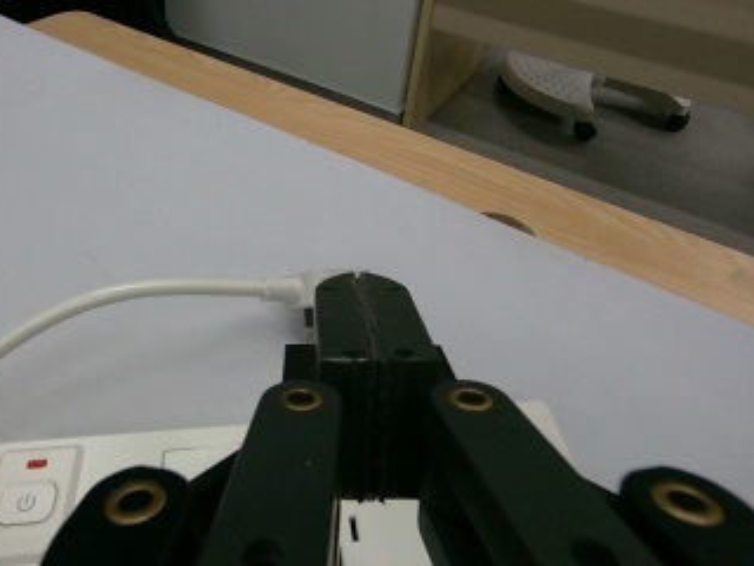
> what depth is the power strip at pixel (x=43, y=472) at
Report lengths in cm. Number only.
17.8
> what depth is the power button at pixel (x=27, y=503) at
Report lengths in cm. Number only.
17.0
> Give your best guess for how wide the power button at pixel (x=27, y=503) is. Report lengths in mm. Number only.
12
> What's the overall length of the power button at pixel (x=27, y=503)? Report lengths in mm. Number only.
17
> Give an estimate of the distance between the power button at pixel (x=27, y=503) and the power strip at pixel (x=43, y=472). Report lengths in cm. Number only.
1.1
